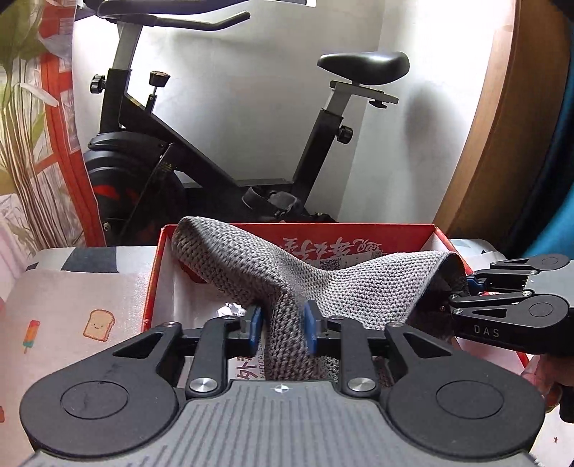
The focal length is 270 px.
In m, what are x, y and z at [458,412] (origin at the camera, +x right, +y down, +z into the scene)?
(0.039, 0.038, 0.040)

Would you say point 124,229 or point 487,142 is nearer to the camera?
point 487,142

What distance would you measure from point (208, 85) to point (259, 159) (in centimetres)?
33.7

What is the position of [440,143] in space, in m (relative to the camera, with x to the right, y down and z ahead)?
(0.396, -0.244, 0.557)

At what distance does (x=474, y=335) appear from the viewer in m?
0.143

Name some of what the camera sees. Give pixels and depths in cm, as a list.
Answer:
- black exercise bike (202,166): 68.0 cm
- open red cardboard box (359,237): 26.8 cm
- grey knitted cloth (362,284): 16.8 cm

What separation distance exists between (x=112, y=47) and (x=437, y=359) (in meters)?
1.048

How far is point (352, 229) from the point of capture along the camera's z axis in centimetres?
26.1

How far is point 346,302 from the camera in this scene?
16.4cm

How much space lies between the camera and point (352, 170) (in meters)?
1.065

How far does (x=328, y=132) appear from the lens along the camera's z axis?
2.219 feet

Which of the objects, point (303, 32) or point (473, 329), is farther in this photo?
point (303, 32)

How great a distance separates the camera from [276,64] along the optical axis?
76.3 centimetres

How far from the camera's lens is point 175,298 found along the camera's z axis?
8.18 inches

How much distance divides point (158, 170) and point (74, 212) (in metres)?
0.248

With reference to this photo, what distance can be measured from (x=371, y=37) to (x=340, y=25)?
12.3 cm

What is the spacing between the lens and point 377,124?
2.763 ft
